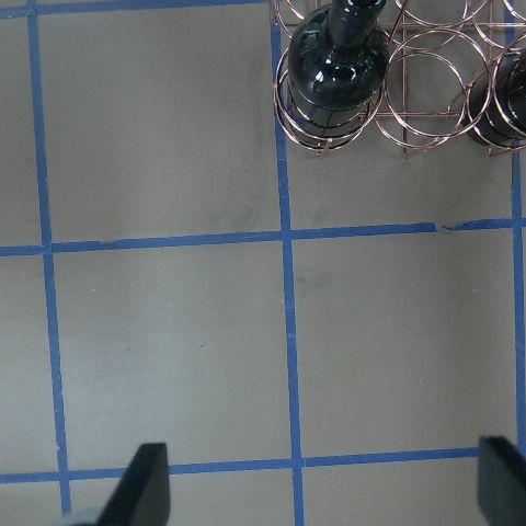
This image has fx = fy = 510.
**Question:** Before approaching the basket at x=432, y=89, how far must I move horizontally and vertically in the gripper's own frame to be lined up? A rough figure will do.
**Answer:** right by 14cm, up by 20cm

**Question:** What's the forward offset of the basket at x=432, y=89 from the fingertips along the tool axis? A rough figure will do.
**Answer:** 37cm

